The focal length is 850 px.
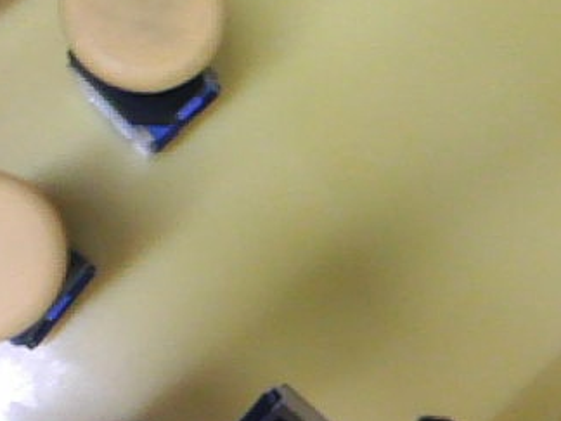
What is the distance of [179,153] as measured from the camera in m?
0.28

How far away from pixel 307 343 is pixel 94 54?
119 millimetres

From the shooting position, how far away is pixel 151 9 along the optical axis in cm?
20.4

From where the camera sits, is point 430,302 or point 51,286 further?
point 430,302

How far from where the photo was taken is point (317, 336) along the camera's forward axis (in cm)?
27.4

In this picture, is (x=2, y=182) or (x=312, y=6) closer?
(x=2, y=182)

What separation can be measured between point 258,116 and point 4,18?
0.09 metres

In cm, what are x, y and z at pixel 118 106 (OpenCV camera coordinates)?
(-4.7, -3.0, 25.1)

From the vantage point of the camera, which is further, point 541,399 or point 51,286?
point 541,399

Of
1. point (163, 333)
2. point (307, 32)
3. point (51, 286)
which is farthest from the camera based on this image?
point (307, 32)

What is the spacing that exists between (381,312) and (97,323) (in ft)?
0.30

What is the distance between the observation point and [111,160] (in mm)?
272

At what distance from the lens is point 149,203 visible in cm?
27.2

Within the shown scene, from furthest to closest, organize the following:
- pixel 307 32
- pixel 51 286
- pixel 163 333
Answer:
pixel 307 32
pixel 163 333
pixel 51 286

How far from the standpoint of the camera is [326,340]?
0.27 m

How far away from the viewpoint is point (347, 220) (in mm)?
281

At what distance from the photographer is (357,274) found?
10.98 inches

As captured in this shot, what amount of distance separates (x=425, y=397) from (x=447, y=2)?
13.4 cm

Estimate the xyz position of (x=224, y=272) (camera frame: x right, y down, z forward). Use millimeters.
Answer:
(-18, 20, 273)

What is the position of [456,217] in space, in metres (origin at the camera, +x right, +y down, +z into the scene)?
(0.059, 0.002, 0.287)

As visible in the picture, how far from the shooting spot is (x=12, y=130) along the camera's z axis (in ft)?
0.88

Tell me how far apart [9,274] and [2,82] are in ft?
0.33
